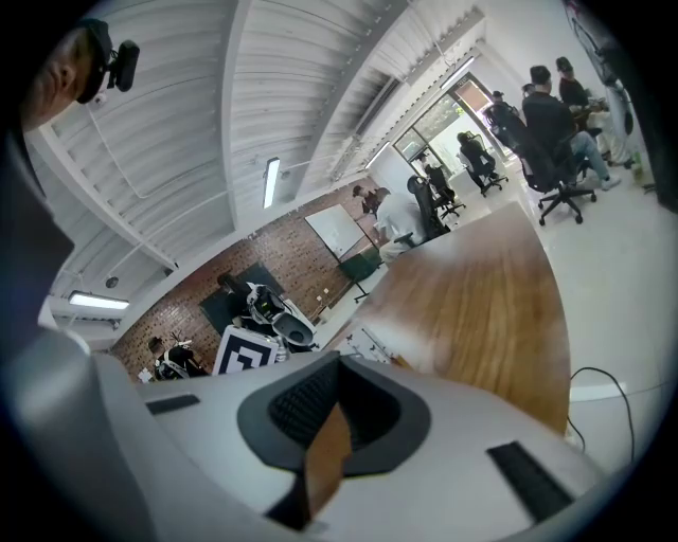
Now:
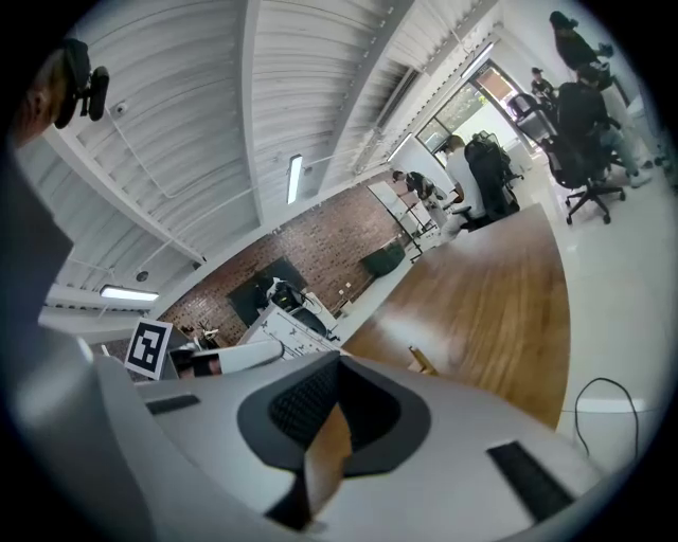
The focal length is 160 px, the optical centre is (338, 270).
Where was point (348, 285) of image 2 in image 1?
[325, 291]
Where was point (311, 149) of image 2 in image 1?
[290, 153]
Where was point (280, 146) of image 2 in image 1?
[258, 149]
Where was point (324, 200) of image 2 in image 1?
[301, 205]
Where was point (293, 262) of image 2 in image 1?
[269, 268]
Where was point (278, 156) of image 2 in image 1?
[255, 158]
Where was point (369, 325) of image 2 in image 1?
[347, 330]
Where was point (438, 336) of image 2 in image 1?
[420, 338]
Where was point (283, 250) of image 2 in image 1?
[258, 256]
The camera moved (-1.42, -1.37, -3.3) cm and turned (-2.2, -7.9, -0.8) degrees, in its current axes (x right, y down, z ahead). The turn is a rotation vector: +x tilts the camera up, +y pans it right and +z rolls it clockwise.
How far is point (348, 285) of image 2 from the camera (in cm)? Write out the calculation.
Same point in image 1: (325, 291)
Lens distortion: small
Without the rotation = (325, 291) rotated by (2.2, 7.9, 0.8) degrees = (347, 285)
Disparity in x = 347 − 348 = -1 px, too small to triangulate
Estimated depth ≈ 376.7 cm
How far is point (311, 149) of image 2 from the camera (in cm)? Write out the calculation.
Same point in image 1: (290, 153)
Lens distortion: too large to triangulate
Estimated depth ≈ 278.4 cm
